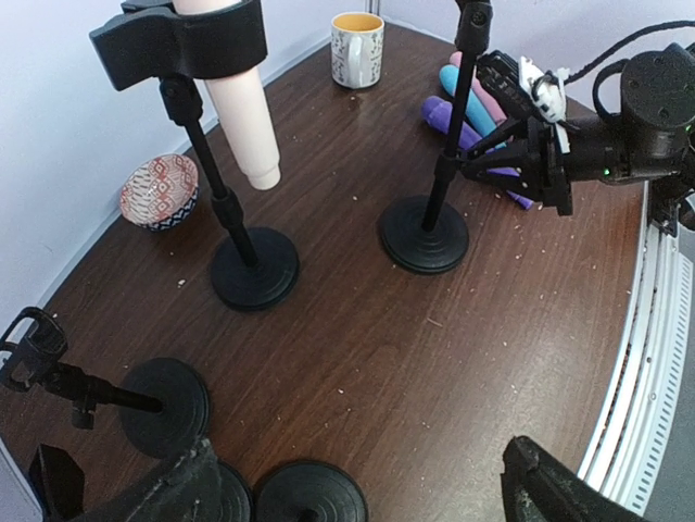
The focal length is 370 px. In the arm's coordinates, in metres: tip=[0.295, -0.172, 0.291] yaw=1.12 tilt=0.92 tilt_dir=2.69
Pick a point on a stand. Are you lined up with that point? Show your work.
Stand: pixel (305, 492)
Where the gripper would land if it went straight down: (360, 457)
Error right in the picture: about -0.053 m
Error up in the picture: about -0.038 m
Picture right, in the arm's axes = (cos(yaw), sin(yaw)) = (cos(1.12), sin(1.12)) = (0.436, 0.900)
Picture up, in the arm's axes = (-sin(yaw), cos(yaw)) = (-0.900, 0.436)
Move = error right * picture right + error up * picture up = -0.053 * (0.436, 0.900) + (-0.038) * (-0.900, 0.436) = (0.011, -0.064) m
Goal = tip + move = (0.295, -0.172) + (0.011, -0.064) = (0.306, -0.236) m
Length of the move = sqrt(0.011^2 + (-0.064)^2) = 0.065 m
Lined up (within 0.02 m)? 0.065 >= 0.02, so no
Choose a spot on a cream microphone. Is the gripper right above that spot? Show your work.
Cream microphone: pixel (237, 95)
Where the gripper would land if it went straight down: (360, 457)
Error right in the picture: about -0.072 m
Error up in the picture: about 0.179 m
Picture right, in the arm's axes = (cos(yaw), sin(yaw)) = (cos(1.12), sin(1.12)) = (0.436, 0.900)
Picture up, in the arm's axes = (-sin(yaw), cos(yaw)) = (-0.900, 0.436)
Move = error right * picture right + error up * picture up = -0.072 * (0.436, 0.900) + 0.179 * (-0.900, 0.436) = (-0.192, 0.013) m
Goal = tip + move = (0.295, -0.172) + (-0.192, 0.013) = (0.103, -0.159) m
Length of the move = sqrt((-0.192)^2 + 0.013^2) = 0.192 m
Lined up (within 0.02 m)? 0.192 >= 0.02, so no
